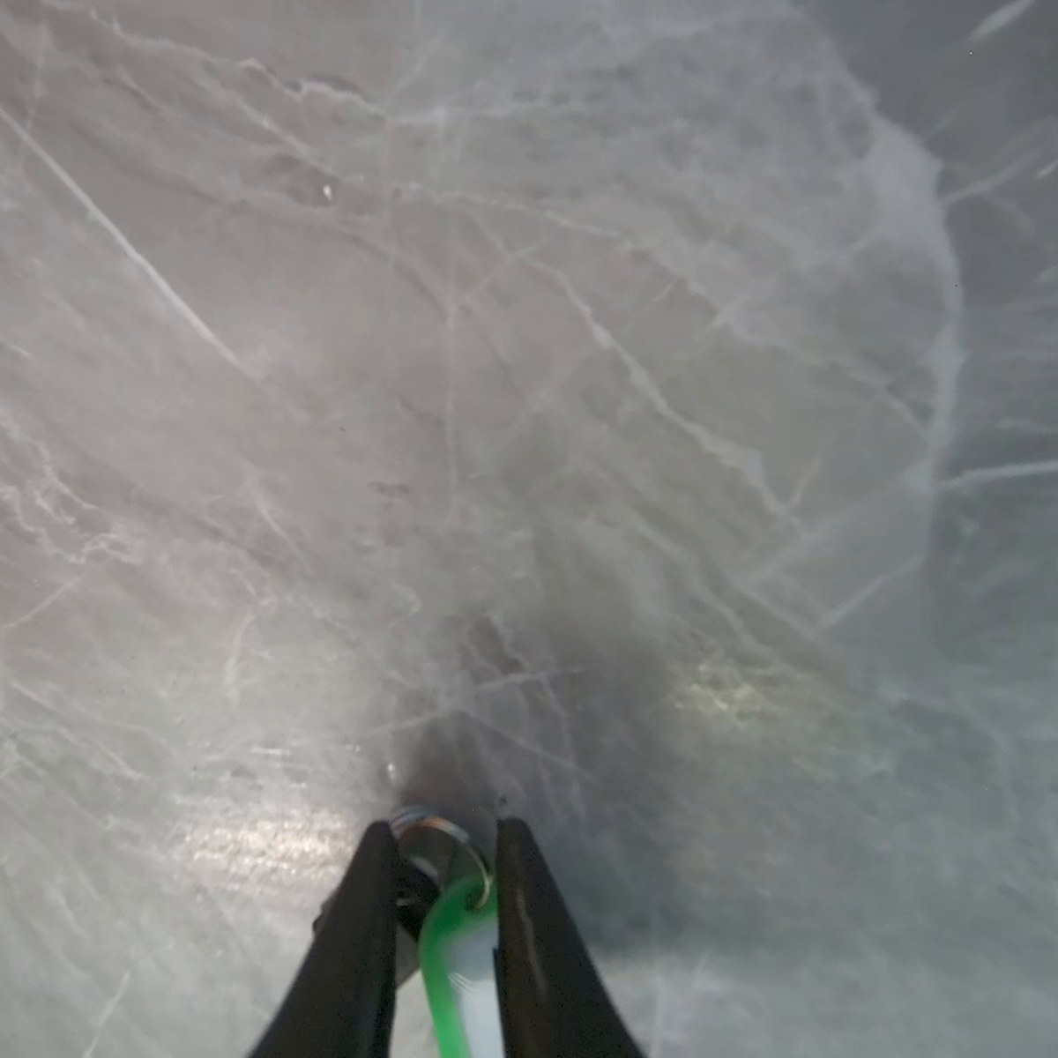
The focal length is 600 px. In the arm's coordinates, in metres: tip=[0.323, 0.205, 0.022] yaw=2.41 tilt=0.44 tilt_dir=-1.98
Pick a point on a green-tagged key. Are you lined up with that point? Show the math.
Green-tagged key: pixel (448, 942)
Spot straight below the gripper: (445, 820)
Gap right in the picture: about 0.001 m
Gap up in the picture: about -0.015 m
Picture right, in the arm's axes = (cos(yaw), sin(yaw)) = (cos(2.41), sin(2.41)) = (-0.744, 0.668)
Picture up, in the arm's axes = (-sin(yaw), cos(yaw)) = (-0.668, -0.744)
Move = gap right * picture right + gap up * picture up = 0.001 * (-0.744, 0.668) + (-0.015) * (-0.668, -0.744) = (0.009, 0.012) m
Goal = tip + move = (0.323, 0.205) + (0.009, 0.012) = (0.332, 0.217) m
Length of the move = sqrt(0.009^2 + 0.012^2) = 0.015 m
Lined up (within 0.02 m)? 0.015 < 0.02, so yes
